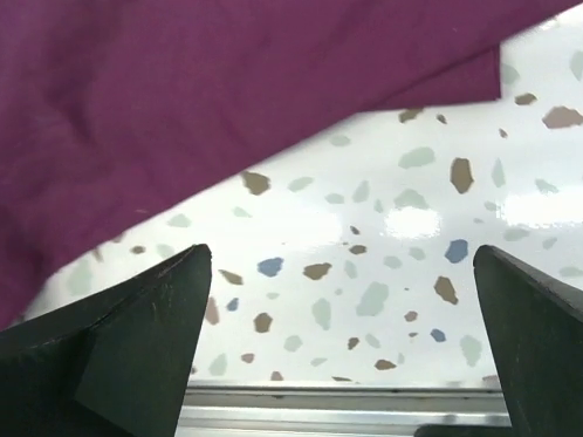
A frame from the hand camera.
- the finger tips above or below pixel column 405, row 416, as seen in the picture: above
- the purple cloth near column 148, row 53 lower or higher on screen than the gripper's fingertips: higher
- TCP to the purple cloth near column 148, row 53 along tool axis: 0.18 m
